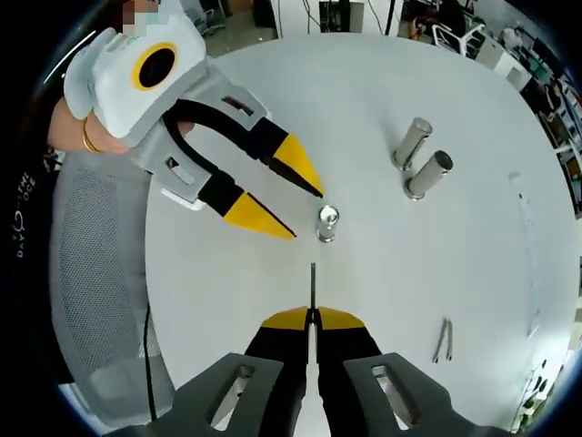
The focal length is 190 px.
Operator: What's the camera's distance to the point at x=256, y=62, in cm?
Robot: Somewhere near 26.5cm.
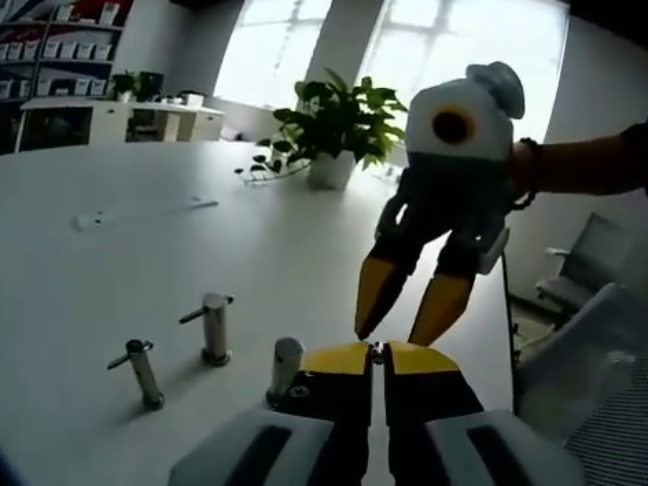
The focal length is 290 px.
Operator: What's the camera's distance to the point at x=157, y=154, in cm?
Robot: Somewhere near 77.2cm.
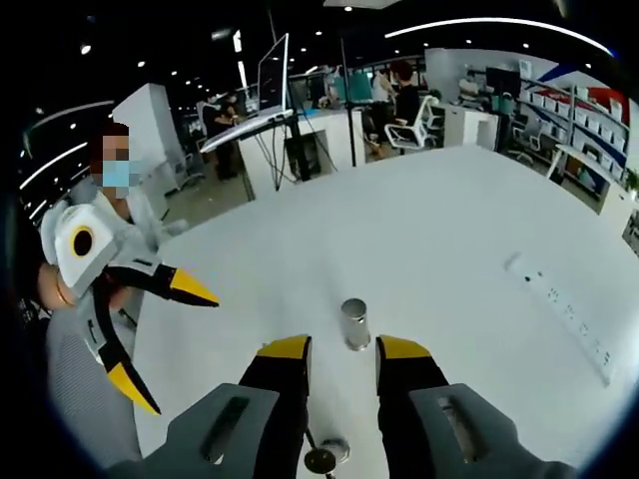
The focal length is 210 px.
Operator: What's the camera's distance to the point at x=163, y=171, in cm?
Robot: Somewhere near 255.7cm.
